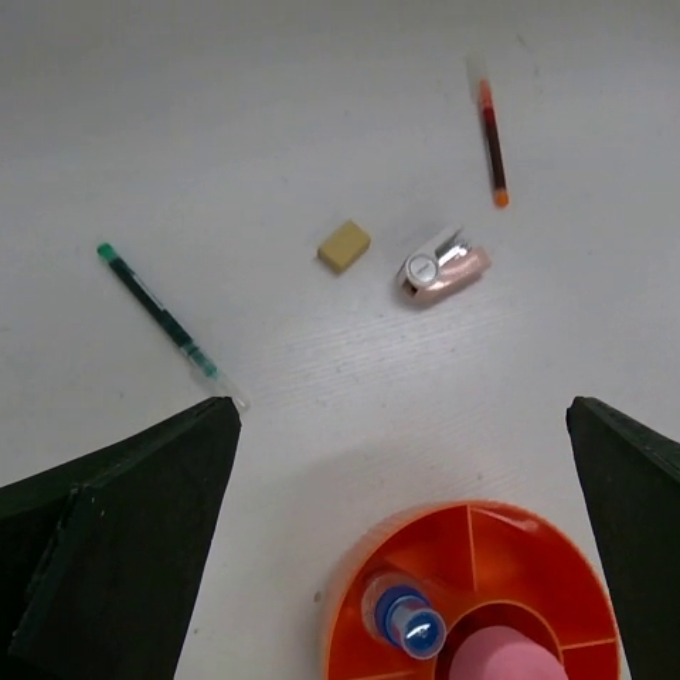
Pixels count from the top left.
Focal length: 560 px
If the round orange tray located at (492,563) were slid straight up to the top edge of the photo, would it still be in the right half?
Yes.
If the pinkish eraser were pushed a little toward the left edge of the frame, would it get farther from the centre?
No.
